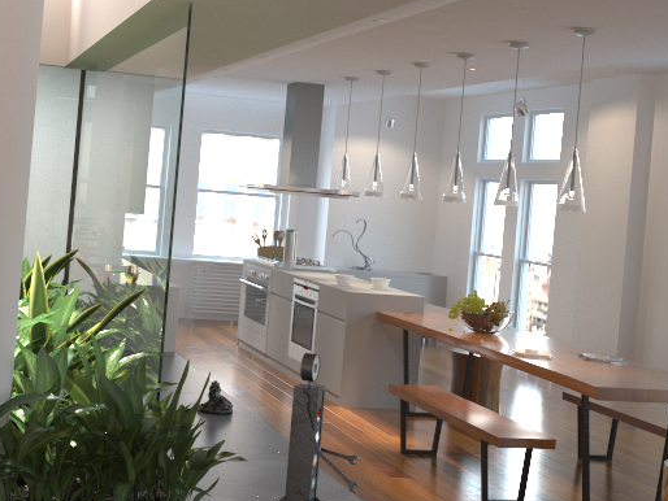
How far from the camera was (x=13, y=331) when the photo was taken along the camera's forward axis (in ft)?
12.8

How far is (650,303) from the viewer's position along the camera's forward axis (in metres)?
9.48

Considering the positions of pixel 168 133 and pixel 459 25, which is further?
pixel 459 25

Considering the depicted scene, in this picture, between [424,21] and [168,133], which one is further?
[424,21]

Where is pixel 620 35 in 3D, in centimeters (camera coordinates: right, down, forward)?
(157, -119, 650)

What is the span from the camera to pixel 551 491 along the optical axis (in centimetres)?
654

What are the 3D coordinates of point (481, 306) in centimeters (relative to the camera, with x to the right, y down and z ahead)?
(94, 36, 759)

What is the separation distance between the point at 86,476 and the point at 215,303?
9054mm

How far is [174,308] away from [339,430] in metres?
1.36

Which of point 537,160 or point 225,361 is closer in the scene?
point 225,361

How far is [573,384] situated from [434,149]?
24.7 feet

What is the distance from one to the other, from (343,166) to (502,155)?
288cm

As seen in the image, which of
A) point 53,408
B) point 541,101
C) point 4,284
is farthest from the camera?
point 541,101

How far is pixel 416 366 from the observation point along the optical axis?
8.61 m

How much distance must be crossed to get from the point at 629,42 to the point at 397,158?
648 cm

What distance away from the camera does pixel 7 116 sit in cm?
376

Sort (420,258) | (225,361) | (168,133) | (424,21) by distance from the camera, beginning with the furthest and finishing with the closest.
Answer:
(420,258)
(225,361)
(424,21)
(168,133)

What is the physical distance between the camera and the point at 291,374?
376 inches

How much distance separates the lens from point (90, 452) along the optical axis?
3.93 m

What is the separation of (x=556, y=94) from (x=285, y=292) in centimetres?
330

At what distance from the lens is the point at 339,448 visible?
7.05m

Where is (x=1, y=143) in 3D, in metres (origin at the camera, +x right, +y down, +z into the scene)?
(-1.11, -0.36, 3.76)

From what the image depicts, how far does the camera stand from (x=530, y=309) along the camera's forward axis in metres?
11.4
